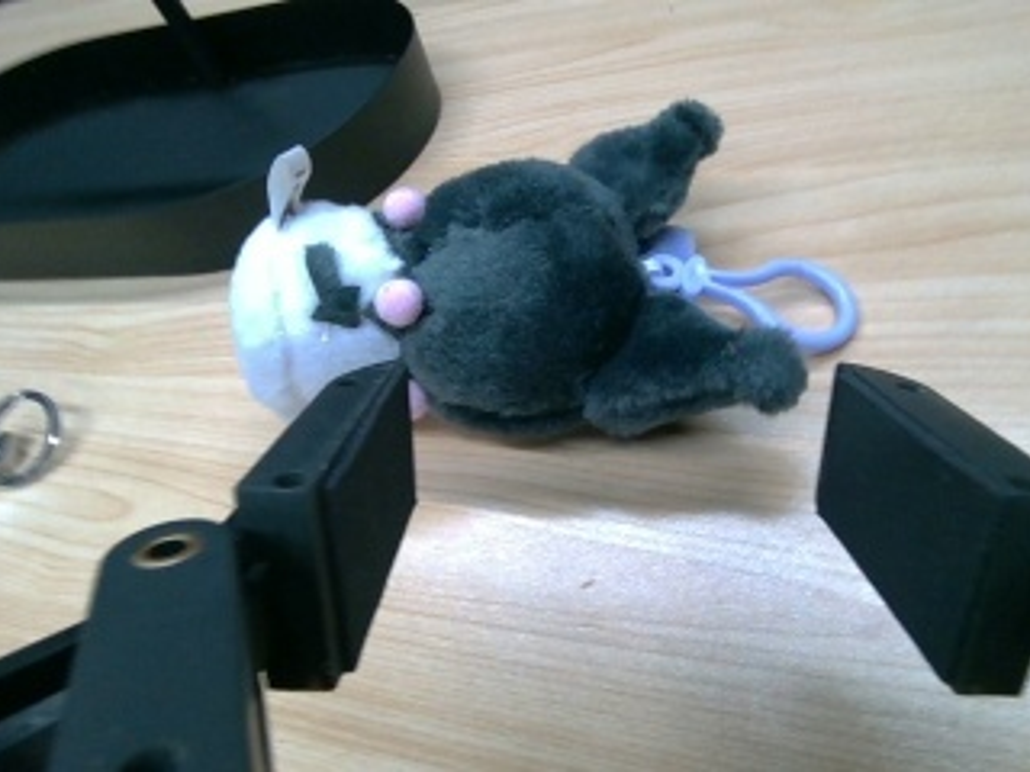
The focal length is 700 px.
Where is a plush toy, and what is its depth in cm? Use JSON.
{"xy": [500, 278], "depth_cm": 14.5}
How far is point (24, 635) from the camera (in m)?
0.174
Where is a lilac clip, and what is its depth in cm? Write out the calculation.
Pixel: (677, 265)
Opposite edges: (654, 241), (856, 327)
Size in pixels = √((856 - 654)² + (327 - 241)²) = 220 px
Real size ≈ 5.4 cm
Depth = focal length · real size / size in pixels = 700 · 5.4 / 220 = 17.2 cm
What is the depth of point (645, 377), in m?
0.145
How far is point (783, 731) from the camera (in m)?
0.119
